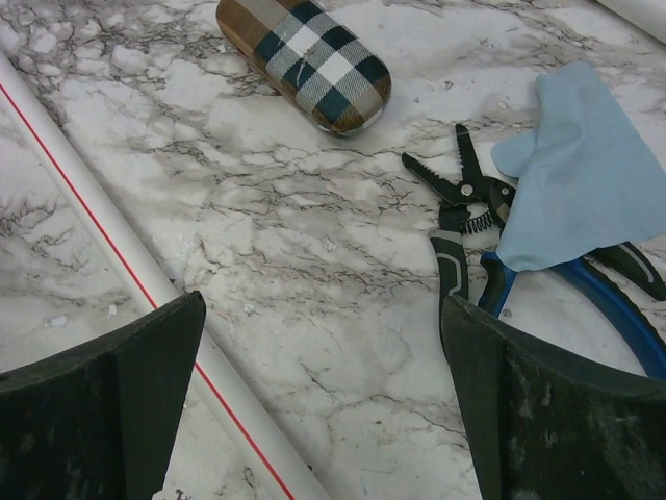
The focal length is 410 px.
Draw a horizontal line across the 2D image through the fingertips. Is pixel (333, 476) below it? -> Yes.
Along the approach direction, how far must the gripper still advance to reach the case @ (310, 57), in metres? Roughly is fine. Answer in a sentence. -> Along the tool axis, the case @ (310, 57) sits beyond the tool tip by 0.19 m.
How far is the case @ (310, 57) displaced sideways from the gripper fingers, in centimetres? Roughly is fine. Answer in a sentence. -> The lateral shift required before the jaws line up with the case @ (310, 57) is 1 cm to the left.
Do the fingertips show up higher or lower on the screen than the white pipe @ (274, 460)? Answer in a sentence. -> In the frame, the fingertips appear higher than the white pipe @ (274, 460).
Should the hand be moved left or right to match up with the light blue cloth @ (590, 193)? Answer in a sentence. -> To bring the tool in line with the light blue cloth @ (590, 193), nudge it right.
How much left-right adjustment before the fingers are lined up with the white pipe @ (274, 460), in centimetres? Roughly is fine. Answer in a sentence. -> The sideways correction needed to align the end effector with the white pipe @ (274, 460) is 3 cm to the left.
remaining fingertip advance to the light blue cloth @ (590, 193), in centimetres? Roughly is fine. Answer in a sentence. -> The remaining forward travel before the fingers are even with the light blue cloth @ (590, 193) is 11 cm.
